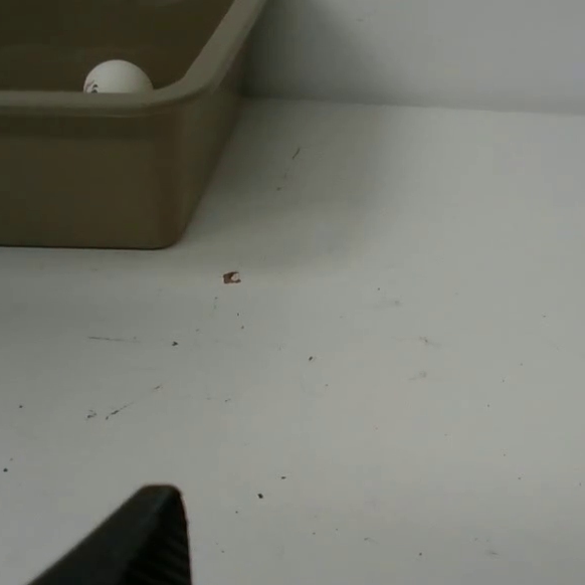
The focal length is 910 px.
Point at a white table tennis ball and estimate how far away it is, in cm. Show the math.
Pixel: (116, 72)
Edges: (86, 76), (148, 76)
Size in the image = 148 − 86 = 62 px
Real size ≈ 3.5 cm
Depth = focal length × real size ÷ size in the image = 910 × 3.5 ÷ 62 = 51.4 cm
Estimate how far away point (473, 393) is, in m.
0.358
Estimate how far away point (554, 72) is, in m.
0.561
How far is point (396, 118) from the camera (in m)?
0.572
